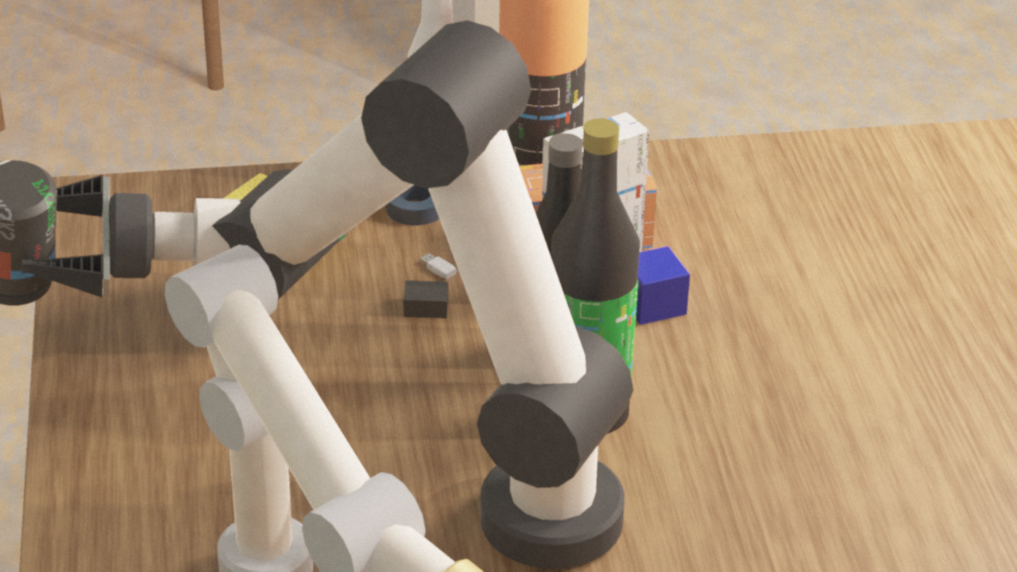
The vector from the block at (426,299) to pixel (763,376) has a length of 33 centimetres.
Between pixel (287,559) and the plug at (438,266), the nearer to the camera turns out to be pixel (287,559).
In this image, the depth of the block at (426,299) is roughly 207 centimetres.
From where the picture was taken, pixel (623,173) is about 205 centimetres away.
